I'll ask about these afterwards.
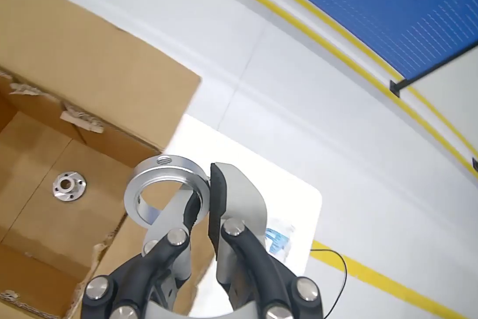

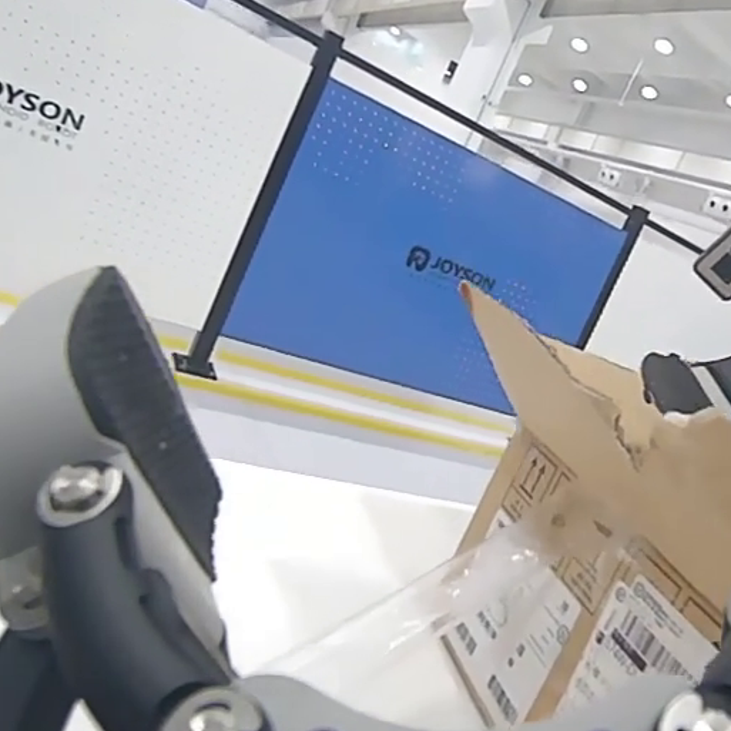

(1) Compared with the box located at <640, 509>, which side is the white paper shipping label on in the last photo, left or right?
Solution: left
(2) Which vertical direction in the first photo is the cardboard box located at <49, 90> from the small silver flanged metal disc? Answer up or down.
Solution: up
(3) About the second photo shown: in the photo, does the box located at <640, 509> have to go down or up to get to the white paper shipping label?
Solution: down
